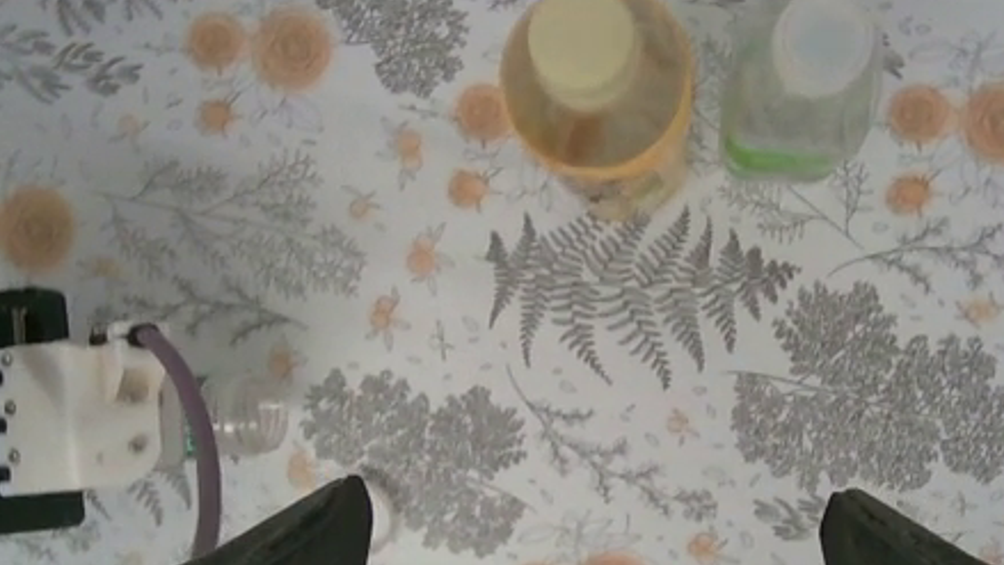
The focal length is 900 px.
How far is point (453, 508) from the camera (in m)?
0.478
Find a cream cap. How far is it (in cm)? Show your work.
Location: (582, 26)
Opposite edges: (529, 46), (639, 46)
Size in pixels = 639 - 529 = 110 px
True size ≈ 3.0 cm
Distance from the camera = focal length * true size / size in pixels = 900 * 3.0 / 110 = 24.5 cm
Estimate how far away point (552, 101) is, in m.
0.256
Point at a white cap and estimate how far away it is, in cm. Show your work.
Location: (824, 37)
Opposite edges: (782, 81), (857, 7)
Size in pixels = sqrt((857 - 782)^2 + (81 - 7)^2) = 105 px
True size ≈ 3.2 cm
Distance from the camera = focal length * true size / size in pixels = 900 * 3.2 / 105 = 27.4 cm
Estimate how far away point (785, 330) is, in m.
0.455
